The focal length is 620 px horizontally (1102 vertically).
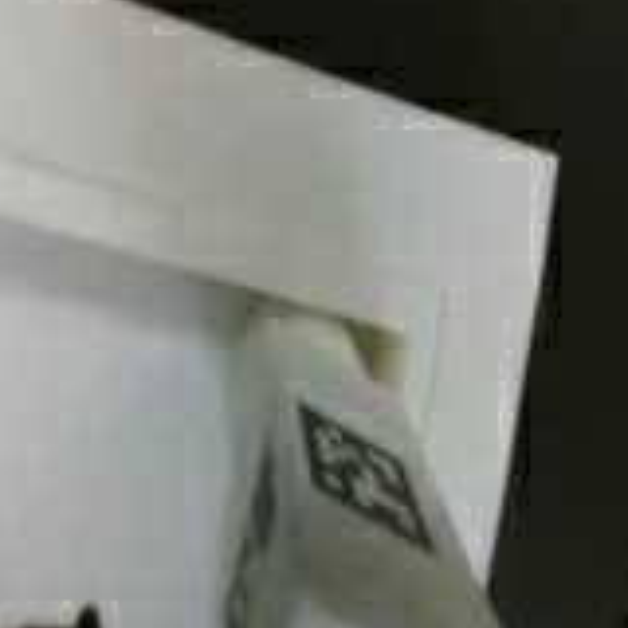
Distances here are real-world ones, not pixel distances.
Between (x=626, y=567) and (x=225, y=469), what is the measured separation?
0.119 m

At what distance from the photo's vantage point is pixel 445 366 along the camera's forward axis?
0.438 feet

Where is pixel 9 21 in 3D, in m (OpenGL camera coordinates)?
(-0.054, 0.029, -0.112)

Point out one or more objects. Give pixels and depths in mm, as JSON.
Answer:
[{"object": "leg", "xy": [351, 531], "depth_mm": 81}]

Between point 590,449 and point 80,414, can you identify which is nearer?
point 80,414

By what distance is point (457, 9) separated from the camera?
0.499ft

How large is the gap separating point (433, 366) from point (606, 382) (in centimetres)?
6.9

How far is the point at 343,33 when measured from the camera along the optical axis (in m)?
0.149

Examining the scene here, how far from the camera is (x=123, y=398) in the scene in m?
0.151

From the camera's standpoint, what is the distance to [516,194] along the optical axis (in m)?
0.131

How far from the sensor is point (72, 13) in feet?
0.372

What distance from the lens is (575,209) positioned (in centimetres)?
16.4

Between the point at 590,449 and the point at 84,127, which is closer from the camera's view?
the point at 84,127

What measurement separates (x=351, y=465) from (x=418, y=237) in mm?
43

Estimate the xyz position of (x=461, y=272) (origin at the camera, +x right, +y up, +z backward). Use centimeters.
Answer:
(3.1, 0.5, -13.1)

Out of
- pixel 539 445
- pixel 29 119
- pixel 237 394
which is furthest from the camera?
pixel 539 445

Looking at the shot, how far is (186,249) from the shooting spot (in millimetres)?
122
